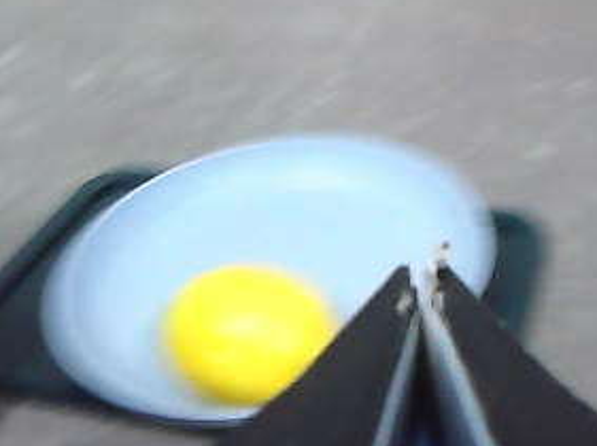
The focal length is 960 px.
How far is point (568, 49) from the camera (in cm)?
67.4
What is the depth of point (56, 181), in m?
0.565
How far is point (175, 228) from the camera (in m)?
0.490
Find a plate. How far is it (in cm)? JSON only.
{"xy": [300, 217], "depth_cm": 50.2}
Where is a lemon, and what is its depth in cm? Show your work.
Location: (243, 332)
Edge pixels: (187, 386), (297, 276)
Size in the image = √((297 - 187)² + (386 - 276)²) = 156 px
Actual size ≈ 5.9 cm
Distance = focal length × actual size / size in the image = 960 × 5.9 / 156 = 36.3 cm
